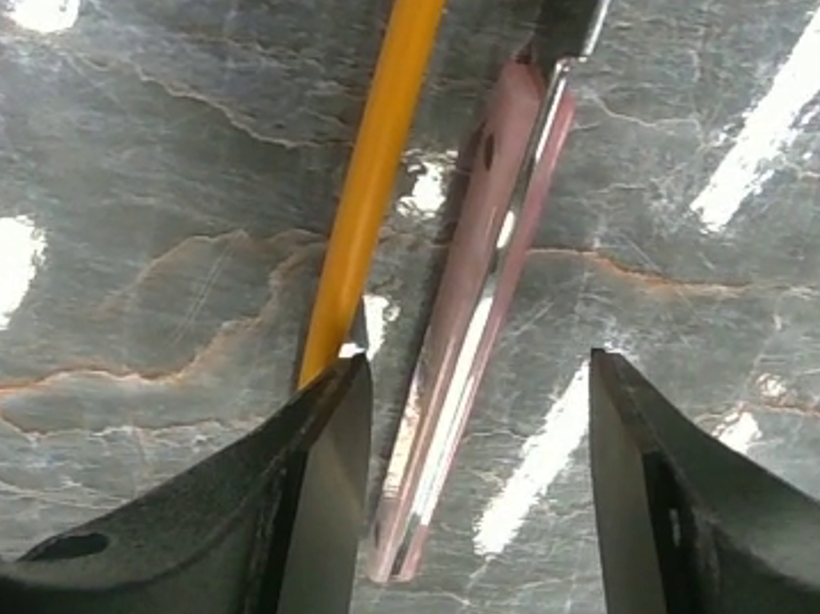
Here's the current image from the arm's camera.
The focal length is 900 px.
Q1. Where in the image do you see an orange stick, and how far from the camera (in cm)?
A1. (401, 56), 11.2 cm

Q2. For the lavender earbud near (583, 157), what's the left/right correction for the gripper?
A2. I don't see a lavender earbud.

